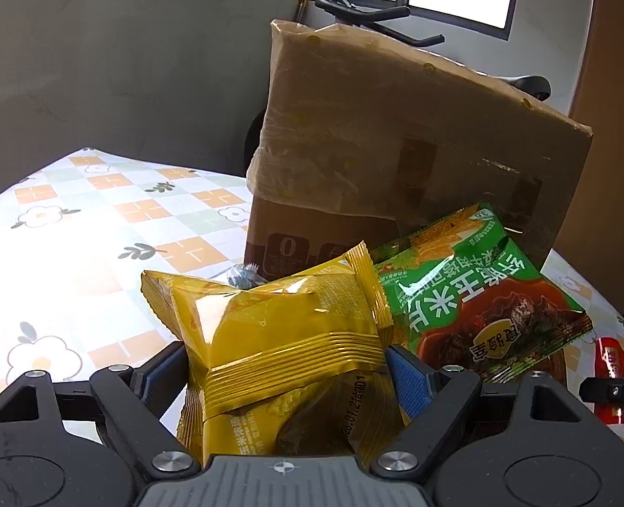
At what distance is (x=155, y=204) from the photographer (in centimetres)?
43.1

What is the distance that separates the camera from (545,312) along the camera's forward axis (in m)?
0.183

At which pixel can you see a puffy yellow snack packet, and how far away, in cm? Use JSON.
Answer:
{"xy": [287, 342], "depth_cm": 11.7}

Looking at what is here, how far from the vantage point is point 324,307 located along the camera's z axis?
12.9cm

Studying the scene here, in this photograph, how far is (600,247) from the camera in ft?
2.075

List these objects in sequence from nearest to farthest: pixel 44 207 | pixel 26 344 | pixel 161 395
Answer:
pixel 161 395, pixel 26 344, pixel 44 207

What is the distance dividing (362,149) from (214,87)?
1223mm

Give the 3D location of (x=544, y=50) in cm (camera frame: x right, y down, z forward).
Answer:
(80.4, -68.5, 97.3)

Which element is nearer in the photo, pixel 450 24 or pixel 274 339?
pixel 274 339

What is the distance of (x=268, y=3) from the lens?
1280 millimetres

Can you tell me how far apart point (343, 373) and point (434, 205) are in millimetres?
213

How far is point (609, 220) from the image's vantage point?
1.995ft

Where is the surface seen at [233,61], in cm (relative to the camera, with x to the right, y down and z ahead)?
(-29.3, -73.9, 129.8)

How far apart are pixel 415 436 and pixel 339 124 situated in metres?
0.233

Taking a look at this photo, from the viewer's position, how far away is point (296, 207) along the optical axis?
30.0cm

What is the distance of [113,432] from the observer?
68 mm

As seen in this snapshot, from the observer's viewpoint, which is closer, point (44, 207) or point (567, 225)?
point (44, 207)

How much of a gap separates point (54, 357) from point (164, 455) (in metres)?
0.207
